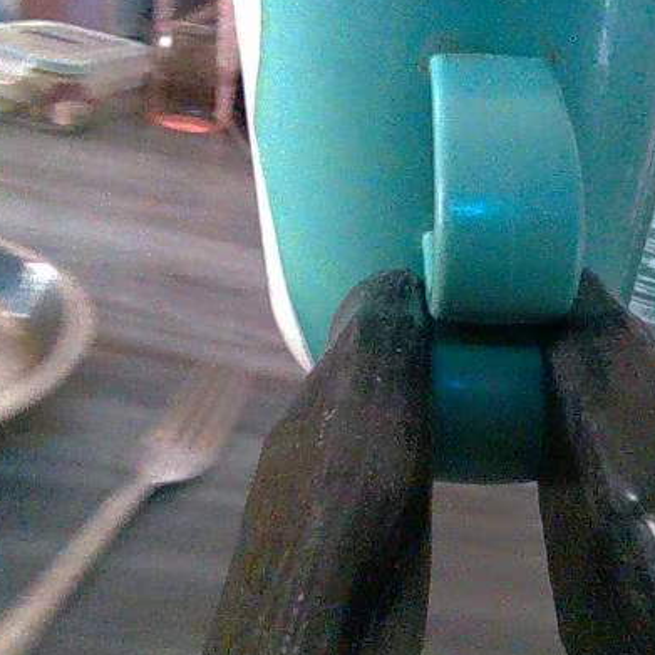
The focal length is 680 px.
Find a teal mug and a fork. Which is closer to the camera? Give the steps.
Teal mug: at (474, 74), depth ≈ 8.0 cm
Fork: at (180, 448), depth ≈ 23.3 cm
Depths: 8.0 < 23.3
Answer: teal mug
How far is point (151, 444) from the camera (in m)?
0.231
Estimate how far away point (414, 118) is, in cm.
8.9
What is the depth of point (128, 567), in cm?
18.7
